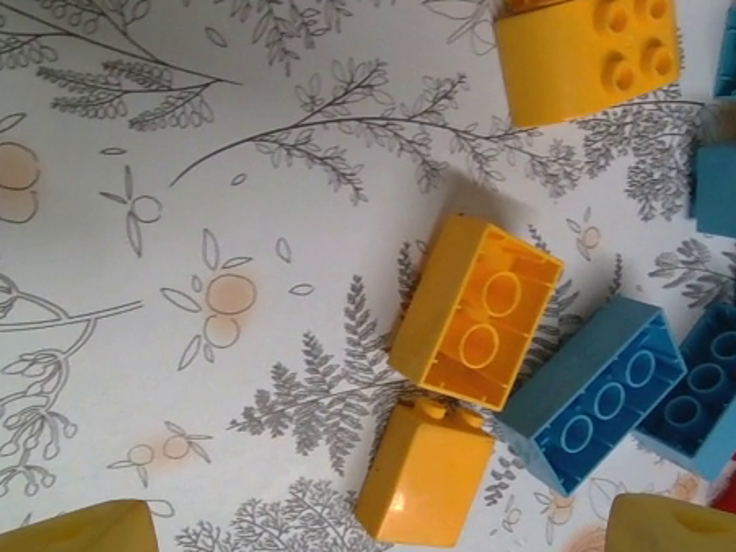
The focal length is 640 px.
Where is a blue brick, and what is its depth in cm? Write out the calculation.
Position in the image: (595, 393)
Edge pixels: (557, 354), (634, 428)
Size in pixels = √((634 − 557)² + (428 − 354)²) = 107 px
Physical size ≈ 3.7 cm
Distance = focal length × physical size / size in pixels = 640 × 3.7 / 107 = 22.1 cm
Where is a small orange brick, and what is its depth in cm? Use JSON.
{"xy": [427, 474], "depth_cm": 19.0}
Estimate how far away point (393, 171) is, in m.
0.18
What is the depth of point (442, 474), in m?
0.19
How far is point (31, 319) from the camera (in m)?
0.15
